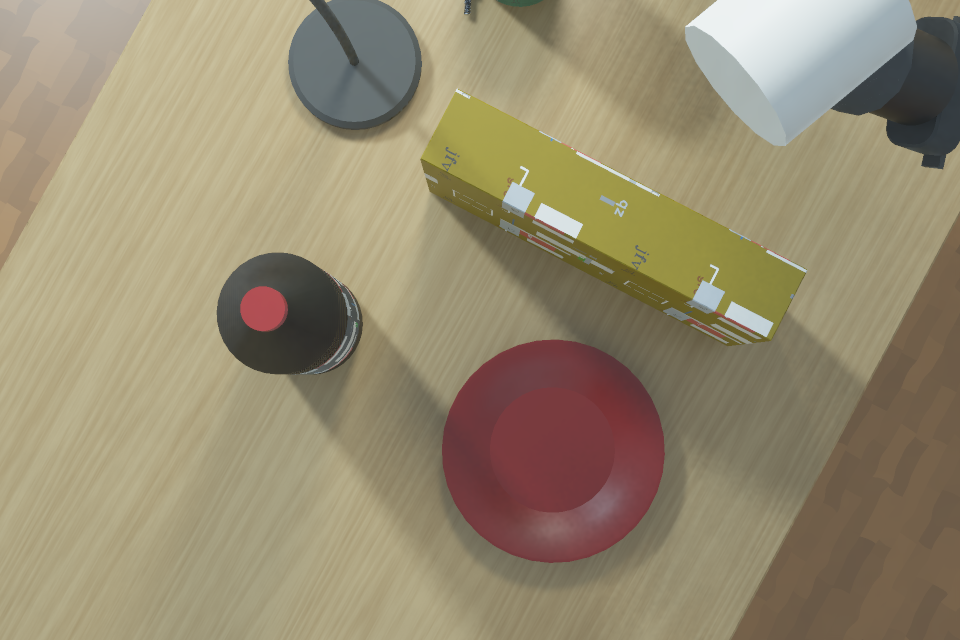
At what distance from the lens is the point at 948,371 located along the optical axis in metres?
2.19

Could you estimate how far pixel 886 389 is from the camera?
7.174 ft

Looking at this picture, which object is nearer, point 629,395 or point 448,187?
point 448,187

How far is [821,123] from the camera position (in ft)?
4.55

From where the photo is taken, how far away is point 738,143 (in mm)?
1387

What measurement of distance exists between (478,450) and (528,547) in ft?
0.30

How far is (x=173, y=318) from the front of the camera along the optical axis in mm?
1382

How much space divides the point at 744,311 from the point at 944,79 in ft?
0.74

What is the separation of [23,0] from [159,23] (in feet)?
2.98

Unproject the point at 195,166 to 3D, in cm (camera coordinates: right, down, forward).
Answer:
(-24.7, -13.3, 138.7)

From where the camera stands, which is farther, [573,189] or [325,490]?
[325,490]

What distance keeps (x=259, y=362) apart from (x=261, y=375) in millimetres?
247

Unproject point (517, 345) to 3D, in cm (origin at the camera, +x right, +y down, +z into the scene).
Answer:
(3.2, 2.2, 135.9)

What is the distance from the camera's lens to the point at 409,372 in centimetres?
138.0

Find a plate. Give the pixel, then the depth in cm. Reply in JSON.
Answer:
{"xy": [553, 451], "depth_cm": 137.4}

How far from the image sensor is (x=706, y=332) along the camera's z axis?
1.36 meters

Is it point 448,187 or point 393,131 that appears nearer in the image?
point 448,187

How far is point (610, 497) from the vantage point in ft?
4.49
